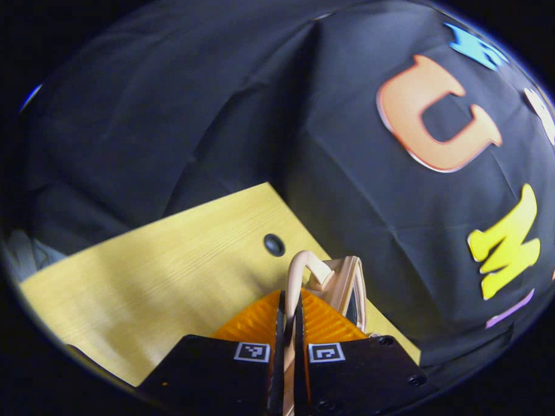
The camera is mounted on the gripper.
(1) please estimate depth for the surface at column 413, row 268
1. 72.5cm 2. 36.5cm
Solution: 2. 36.5cm
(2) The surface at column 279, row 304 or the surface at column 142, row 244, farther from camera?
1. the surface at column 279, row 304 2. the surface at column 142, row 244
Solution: 2. the surface at column 142, row 244
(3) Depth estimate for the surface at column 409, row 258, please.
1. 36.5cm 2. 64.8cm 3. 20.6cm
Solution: 1. 36.5cm
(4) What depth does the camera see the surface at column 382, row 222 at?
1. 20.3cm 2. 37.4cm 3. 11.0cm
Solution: 2. 37.4cm
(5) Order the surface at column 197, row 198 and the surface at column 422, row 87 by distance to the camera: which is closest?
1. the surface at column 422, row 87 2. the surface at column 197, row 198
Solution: 1. the surface at column 422, row 87
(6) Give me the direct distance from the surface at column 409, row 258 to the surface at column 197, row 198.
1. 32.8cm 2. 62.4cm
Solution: 2. 62.4cm
